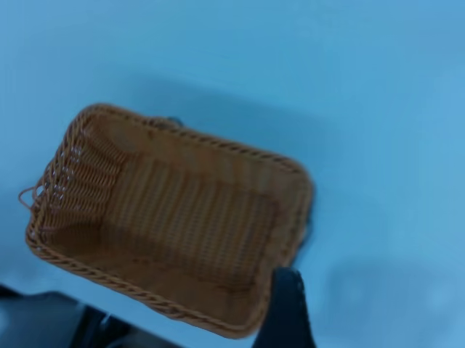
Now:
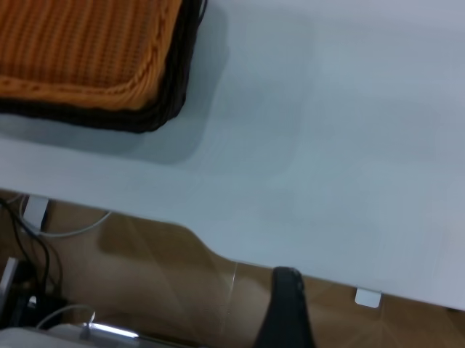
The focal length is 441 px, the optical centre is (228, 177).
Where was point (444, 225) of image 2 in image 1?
out of view
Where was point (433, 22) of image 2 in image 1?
out of view
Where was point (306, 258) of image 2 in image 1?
out of view
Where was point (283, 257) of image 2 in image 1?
out of view
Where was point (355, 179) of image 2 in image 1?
out of view
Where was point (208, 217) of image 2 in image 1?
out of view
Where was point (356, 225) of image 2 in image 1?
out of view
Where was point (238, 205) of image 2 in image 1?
out of view
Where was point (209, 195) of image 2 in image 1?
out of view
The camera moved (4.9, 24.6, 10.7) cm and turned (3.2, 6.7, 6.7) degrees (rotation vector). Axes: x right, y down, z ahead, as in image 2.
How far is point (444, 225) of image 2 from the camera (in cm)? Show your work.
Same point in image 1: out of view, so can't triangulate
Estimated depth ≈ 42.1 cm
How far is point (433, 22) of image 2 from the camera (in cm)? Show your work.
Same point in image 1: out of view, so can't triangulate
Estimated depth ≈ 46.6 cm
